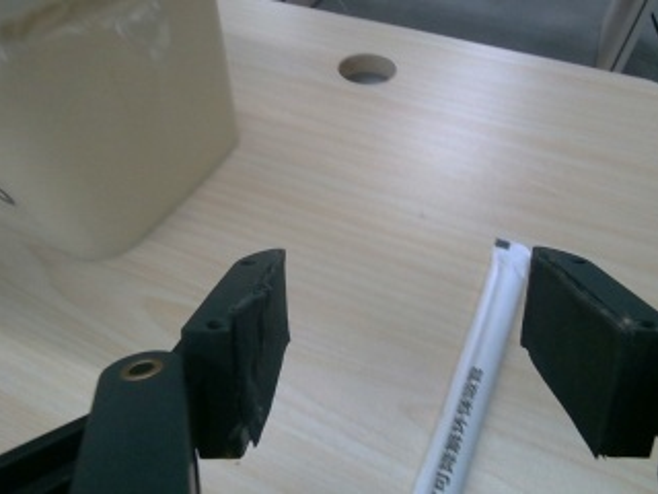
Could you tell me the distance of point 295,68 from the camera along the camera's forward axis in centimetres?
38.1

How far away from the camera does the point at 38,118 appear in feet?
0.626

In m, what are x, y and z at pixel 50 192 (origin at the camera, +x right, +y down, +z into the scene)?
(-0.130, -0.026, 0.220)

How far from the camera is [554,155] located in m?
0.306

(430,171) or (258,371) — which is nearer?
(258,371)

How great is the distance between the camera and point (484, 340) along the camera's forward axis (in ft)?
0.700

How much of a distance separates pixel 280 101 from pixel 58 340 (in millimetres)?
221

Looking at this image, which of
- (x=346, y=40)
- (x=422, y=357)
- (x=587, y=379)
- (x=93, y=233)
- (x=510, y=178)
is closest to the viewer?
(x=587, y=379)

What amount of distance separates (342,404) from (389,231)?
107 mm

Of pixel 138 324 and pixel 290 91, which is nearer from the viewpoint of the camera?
pixel 138 324

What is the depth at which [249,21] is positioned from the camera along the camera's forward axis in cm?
43.6

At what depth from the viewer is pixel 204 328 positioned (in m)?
0.069

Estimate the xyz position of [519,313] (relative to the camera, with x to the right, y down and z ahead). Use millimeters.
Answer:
(102, 36, 231)

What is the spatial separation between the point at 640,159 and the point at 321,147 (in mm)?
229

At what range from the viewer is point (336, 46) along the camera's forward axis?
405 mm

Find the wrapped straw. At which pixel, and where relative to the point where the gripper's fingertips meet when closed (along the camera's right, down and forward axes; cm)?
(476, 375), offset (4.9, 5.2, 8.9)

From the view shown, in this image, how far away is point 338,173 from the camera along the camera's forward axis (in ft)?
0.985

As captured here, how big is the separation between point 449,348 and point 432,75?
0.250m
